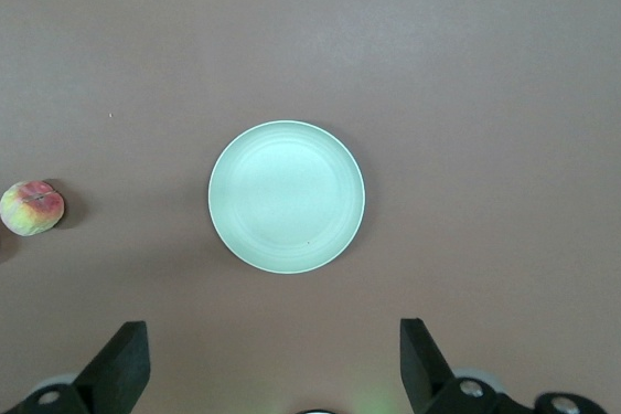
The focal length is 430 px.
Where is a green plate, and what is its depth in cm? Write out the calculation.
Pixel: (286, 183)
Opposite edges: (209, 197), (364, 197)
Span in the image = 364 - 209 = 155 px
Real span ≈ 22.3 cm
Depth = focal length × real span / span in the image = 430 × 22.3 / 155 = 61.9 cm
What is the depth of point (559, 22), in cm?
58.7
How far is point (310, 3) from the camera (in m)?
0.591
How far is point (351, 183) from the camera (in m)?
0.617
